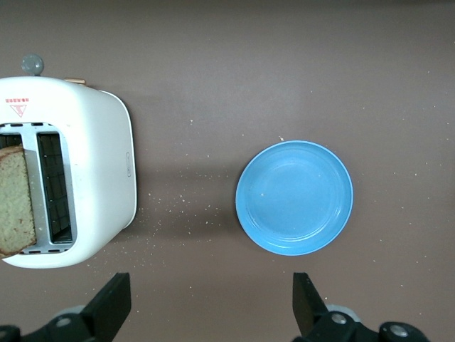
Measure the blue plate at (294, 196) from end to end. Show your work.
True size ~ 19.9 cm
Endpoints: (236, 198), (352, 198)
Size in the image = 352 - 236 = 116 px
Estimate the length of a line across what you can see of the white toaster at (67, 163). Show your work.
True size ~ 21.0 cm
Endpoints: (65, 80), (71, 264)
Size in the image = sqrt((71 - 65)**2 + (264 - 80)**2) = 184 px
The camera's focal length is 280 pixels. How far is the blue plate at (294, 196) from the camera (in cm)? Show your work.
Distance = focal length * true size / size in the image = 280 * 19.9 / 116 = 48.0 cm
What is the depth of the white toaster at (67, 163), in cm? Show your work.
Distance = focal length * true size / size in the image = 280 * 21.0 / 184 = 32.0 cm
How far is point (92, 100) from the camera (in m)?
0.33
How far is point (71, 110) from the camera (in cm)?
29.7
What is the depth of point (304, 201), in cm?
48.1
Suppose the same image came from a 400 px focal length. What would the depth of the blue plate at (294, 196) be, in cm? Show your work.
Distance = focal length * true size / size in the image = 400 * 19.9 / 116 = 68.6 cm
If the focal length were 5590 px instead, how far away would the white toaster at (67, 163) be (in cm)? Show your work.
Distance = focal length * true size / size in the image = 5590 * 21.0 / 184 = 638.0 cm
